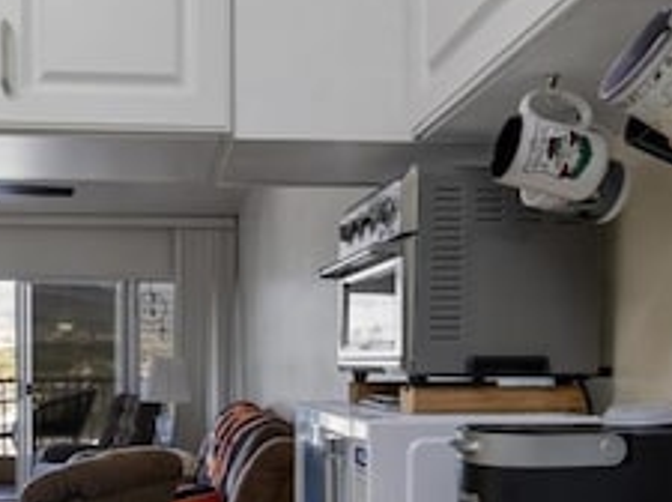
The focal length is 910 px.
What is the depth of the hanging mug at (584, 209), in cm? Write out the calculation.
Endpoints: (522, 204), (628, 169)
Physical size ≈ 14.8 cm
Apparent size = √((628 - 522)² + (204 - 169)²) = 112 px
Depth = focal length · physical size / apparent size = 910 · 14.8 / 112 = 120.2 cm
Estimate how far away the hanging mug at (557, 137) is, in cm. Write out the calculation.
Endpoints: (502, 126), (605, 178)
Physical size ≈ 14.1 cm
Apparent size = √((605 - 502)² + (178 - 126)²) = 115 px
Depth = focal length · physical size / apparent size = 910 · 14.1 / 115 = 111.6 cm
